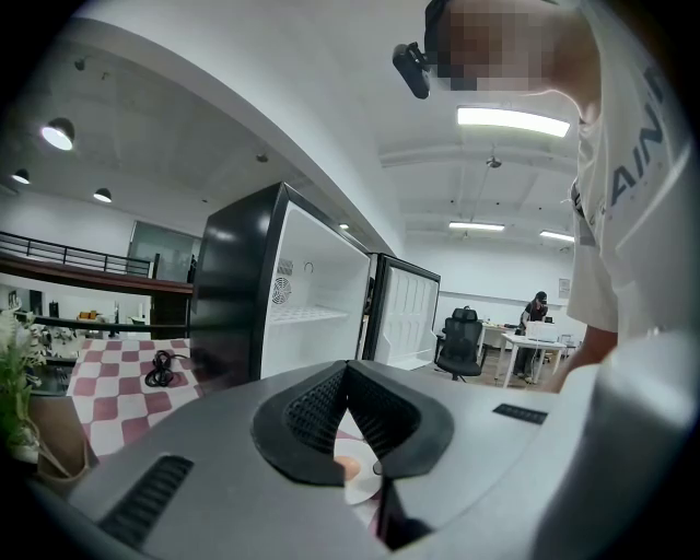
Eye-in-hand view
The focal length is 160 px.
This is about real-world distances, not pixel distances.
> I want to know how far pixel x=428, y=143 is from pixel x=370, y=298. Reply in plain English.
Looks like 3.01 m.
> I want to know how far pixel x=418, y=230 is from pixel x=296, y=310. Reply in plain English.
Looks like 4.90 m.
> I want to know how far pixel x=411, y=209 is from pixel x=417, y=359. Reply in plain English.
Looks like 4.11 m.
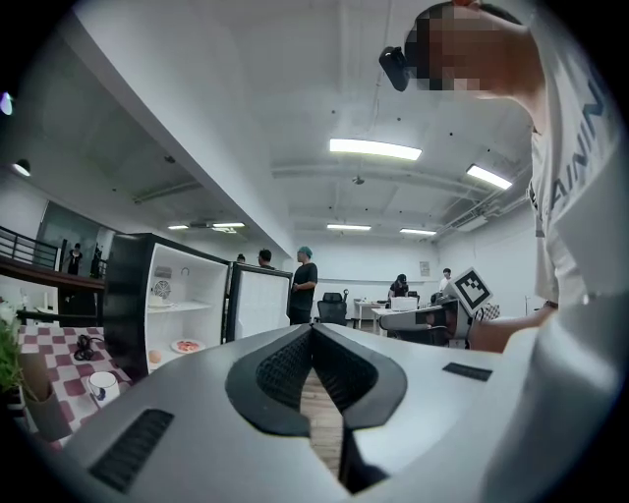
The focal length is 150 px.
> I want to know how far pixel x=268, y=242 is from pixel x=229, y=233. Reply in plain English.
Looks like 2.32 m.
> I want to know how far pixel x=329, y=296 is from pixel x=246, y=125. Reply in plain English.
Looks like 3.07 m.
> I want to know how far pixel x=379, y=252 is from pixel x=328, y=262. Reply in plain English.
Looks like 1.87 m.
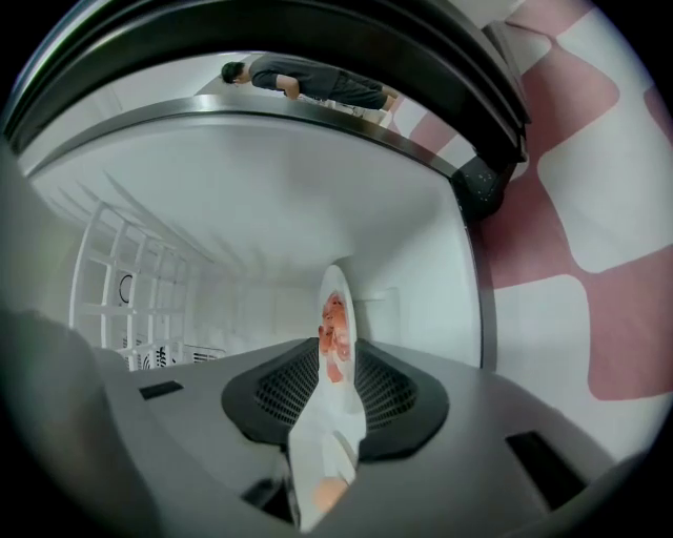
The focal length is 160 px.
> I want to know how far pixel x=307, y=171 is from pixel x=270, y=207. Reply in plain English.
Looks like 0.03 m.
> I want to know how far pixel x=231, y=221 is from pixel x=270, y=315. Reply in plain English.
Looks like 0.16 m.
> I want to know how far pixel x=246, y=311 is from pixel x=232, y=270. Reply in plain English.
Looks like 0.06 m.
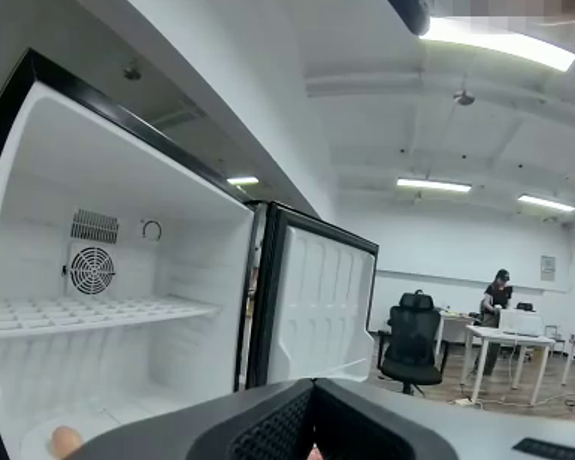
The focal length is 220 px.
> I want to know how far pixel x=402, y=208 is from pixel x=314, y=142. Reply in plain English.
Looks like 2.47 m.
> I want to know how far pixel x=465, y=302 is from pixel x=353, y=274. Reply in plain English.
Looks like 4.63 m.
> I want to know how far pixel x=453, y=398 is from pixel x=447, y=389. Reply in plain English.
Looks like 0.24 m.
